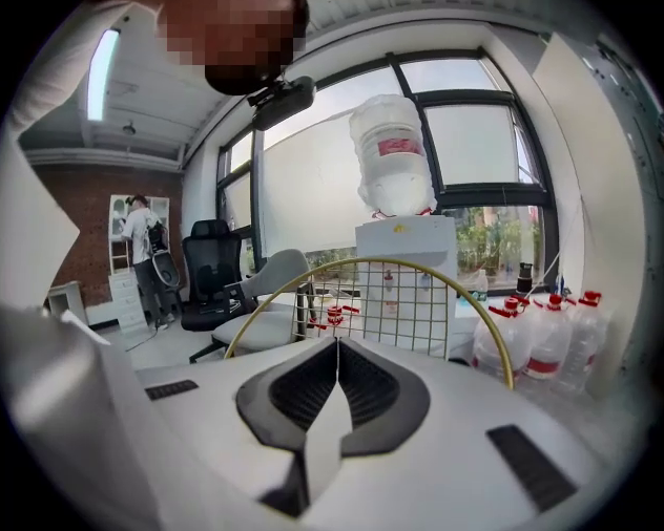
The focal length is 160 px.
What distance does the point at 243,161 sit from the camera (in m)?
1.759

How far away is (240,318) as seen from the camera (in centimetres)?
76.1

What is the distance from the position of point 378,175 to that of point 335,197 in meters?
0.832

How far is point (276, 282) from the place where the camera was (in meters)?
0.944

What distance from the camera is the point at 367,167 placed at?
0.487 metres

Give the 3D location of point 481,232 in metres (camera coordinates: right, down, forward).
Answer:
(1.049, -0.226, 0.842)

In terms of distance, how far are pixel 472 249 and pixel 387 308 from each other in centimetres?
97.1

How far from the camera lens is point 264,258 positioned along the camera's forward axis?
1.715 meters

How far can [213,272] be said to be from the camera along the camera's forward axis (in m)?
1.179

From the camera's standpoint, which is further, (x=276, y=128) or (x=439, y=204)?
(x=276, y=128)

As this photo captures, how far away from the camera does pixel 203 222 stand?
114.7cm

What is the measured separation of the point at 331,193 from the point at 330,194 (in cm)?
1.3

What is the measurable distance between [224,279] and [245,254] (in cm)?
84.3

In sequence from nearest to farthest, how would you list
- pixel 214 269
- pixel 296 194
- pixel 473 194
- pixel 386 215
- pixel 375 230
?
pixel 375 230 < pixel 386 215 < pixel 473 194 < pixel 214 269 < pixel 296 194

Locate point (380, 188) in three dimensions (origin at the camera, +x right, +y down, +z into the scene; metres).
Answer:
(0.159, -0.252, 0.472)

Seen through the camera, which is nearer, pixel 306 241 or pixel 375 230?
pixel 375 230

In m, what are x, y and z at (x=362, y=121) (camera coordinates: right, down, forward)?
(0.109, -0.518, 0.439)

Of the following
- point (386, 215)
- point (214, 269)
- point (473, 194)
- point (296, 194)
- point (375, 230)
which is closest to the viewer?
point (375, 230)

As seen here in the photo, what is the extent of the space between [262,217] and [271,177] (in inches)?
18.06

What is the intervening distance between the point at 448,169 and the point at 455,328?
0.996 metres

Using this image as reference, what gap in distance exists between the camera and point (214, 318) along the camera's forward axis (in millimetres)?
797

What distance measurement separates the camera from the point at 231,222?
6.668 feet
